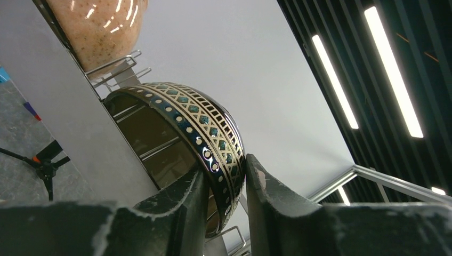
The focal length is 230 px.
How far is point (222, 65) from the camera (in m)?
0.85
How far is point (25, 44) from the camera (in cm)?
11.3
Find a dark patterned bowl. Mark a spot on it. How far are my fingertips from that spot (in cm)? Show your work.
Where the fingertips would meet: pixel (226, 157), depth: about 14.9 cm
Dark patterned bowl: pixel (178, 127), depth: about 11.1 cm
Forward = object depth - fingertip depth = 11.1 - 14.9 = -3.8 cm
Right of the fingertips: about -2.3 cm
Down from the fingertips: about -1.9 cm
Total distance = sqrt(forward^2 + right^2 + down^2) = sqrt((-3.8)^2 + (-2.3)^2 + (-1.9)^2) = 4.8 cm
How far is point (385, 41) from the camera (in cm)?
166.7
